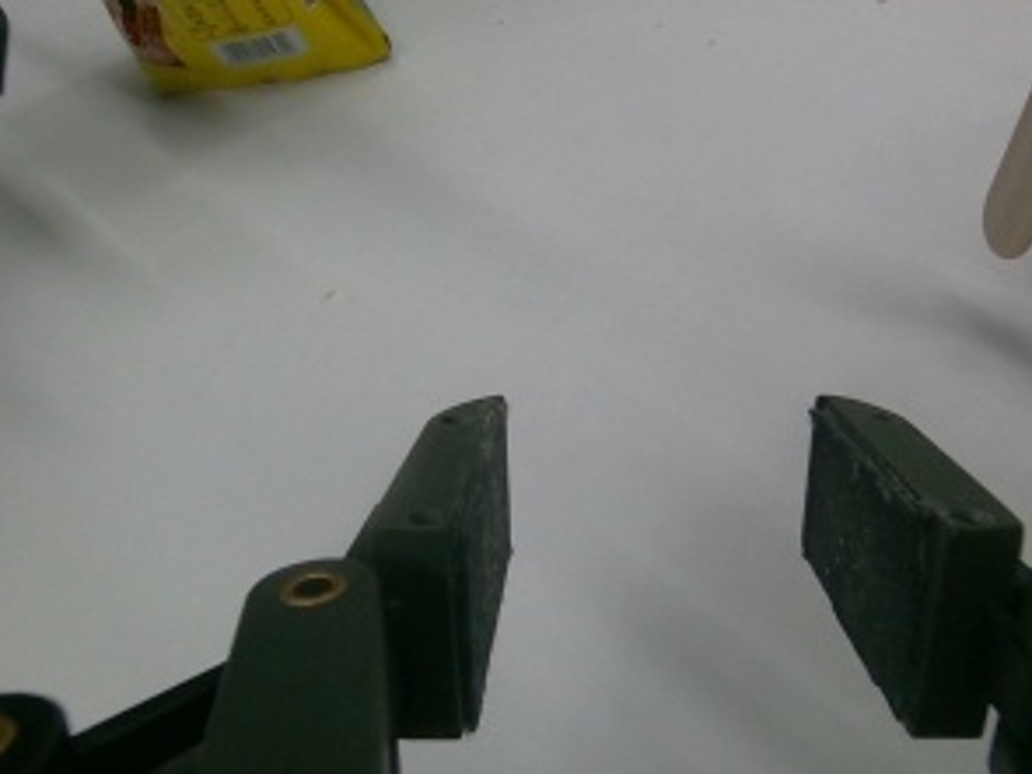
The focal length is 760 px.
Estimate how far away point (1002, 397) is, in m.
0.171
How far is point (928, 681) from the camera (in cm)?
7.5
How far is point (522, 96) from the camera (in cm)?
26.2
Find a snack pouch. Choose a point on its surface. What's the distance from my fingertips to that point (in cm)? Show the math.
Where the fingertips would meet: pixel (660, 464), depth ≈ 11.2 cm
Snack pouch: pixel (208, 43), depth ≈ 26.6 cm
Ahead = object depth − fingertip depth = 26.6 − 11.2 = 15.4 cm
Right of the fingertips ≈ -14.7 cm
Down from the fingertips ≈ -13.9 cm
Total distance = √(ahead² + right² + down²) = √(15.4² + (-14.7)² + (-13.9)²) = 25.4 cm
